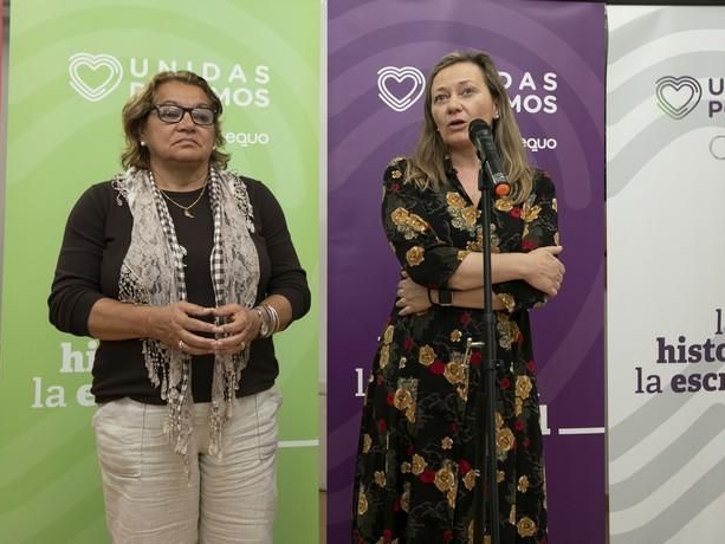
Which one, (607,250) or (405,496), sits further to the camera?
(607,250)

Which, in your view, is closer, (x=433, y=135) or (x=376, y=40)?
(x=433, y=135)

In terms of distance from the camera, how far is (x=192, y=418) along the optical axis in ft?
6.12

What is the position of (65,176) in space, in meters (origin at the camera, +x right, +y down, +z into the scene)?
(-1.02, -0.33, 2.57)

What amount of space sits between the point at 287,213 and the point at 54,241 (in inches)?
31.5

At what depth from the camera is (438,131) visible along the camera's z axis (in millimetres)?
2185

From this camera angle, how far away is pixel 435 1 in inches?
109

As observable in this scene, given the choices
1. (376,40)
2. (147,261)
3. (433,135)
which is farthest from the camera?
(376,40)

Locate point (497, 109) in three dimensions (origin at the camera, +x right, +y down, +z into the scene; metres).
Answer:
(0.40, -0.48, 2.18)

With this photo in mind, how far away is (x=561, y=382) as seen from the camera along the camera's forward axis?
2.84 m

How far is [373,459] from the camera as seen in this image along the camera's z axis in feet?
6.73

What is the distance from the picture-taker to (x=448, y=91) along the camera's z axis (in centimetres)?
212

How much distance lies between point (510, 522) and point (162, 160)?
133cm

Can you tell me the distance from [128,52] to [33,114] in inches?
15.1

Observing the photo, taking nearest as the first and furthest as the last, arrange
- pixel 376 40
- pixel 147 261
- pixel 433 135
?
pixel 147 261
pixel 433 135
pixel 376 40

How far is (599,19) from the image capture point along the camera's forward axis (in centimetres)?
286

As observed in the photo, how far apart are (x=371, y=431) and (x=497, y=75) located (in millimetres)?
1092

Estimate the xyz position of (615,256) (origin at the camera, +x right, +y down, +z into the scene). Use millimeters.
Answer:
(980, -62, 2847)

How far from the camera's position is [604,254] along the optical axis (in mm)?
2849

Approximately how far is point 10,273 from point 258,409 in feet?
3.67

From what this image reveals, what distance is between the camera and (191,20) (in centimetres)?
265

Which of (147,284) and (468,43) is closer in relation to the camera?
(147,284)

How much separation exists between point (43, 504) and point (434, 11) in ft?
7.35
